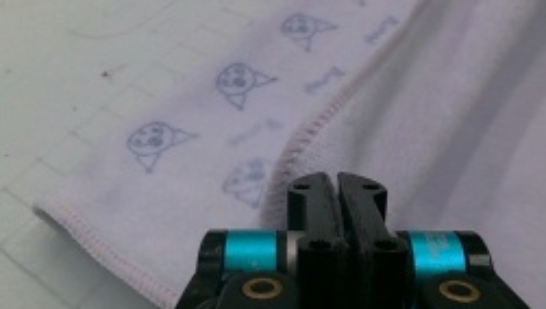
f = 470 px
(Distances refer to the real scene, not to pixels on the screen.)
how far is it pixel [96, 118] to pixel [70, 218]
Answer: Around 70 mm, point to point.
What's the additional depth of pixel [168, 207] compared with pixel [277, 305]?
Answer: About 118 mm.
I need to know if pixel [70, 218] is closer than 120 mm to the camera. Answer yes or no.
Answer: no
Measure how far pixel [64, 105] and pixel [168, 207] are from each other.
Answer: approx 98 mm
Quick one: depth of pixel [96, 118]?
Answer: Close to 235 mm.
